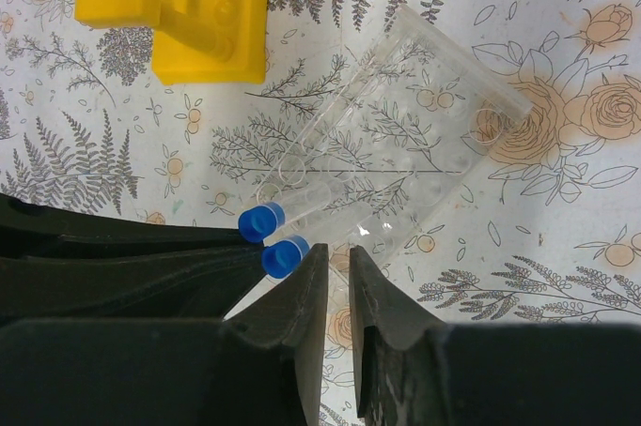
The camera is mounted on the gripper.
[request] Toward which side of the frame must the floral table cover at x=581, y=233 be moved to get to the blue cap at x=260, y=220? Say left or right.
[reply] Left.
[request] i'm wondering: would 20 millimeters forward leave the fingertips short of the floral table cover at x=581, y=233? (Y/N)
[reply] Y.
